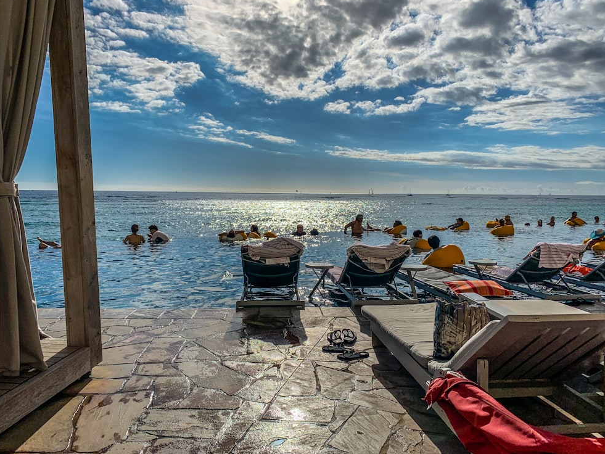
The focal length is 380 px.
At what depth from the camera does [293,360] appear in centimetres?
369

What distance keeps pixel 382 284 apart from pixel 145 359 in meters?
4.02

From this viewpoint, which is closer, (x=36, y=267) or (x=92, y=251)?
(x=92, y=251)

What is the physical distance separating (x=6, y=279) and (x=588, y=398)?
4.00m

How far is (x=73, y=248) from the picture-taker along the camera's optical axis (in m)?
3.13

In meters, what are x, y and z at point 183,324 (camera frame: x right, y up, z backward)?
(-1.48, -1.21, -4.75)

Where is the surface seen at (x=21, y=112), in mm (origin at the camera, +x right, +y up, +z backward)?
(-1958, 796, -2668)

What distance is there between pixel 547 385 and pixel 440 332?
3.03 feet

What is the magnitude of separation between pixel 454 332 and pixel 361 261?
3.48 m

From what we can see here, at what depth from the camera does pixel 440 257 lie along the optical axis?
9192mm

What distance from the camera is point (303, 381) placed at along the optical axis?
128 inches

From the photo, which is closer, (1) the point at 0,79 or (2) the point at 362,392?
(1) the point at 0,79

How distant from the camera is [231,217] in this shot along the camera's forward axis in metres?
42.0

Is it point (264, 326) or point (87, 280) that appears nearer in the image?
point (87, 280)

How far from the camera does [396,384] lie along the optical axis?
127 inches

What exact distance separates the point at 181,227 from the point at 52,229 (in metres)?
8.94

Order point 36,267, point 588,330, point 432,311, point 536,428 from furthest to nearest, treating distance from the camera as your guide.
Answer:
1. point 36,267
2. point 432,311
3. point 588,330
4. point 536,428

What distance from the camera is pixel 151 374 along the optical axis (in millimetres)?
3353

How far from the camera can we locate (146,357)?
12.2 ft

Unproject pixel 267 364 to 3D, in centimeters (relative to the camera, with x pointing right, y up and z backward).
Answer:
(-33, -129, -359)

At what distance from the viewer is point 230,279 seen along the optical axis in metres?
9.04

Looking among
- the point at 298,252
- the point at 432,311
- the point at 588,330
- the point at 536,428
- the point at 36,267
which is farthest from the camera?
the point at 36,267

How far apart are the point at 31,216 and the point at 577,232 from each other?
43.7 metres
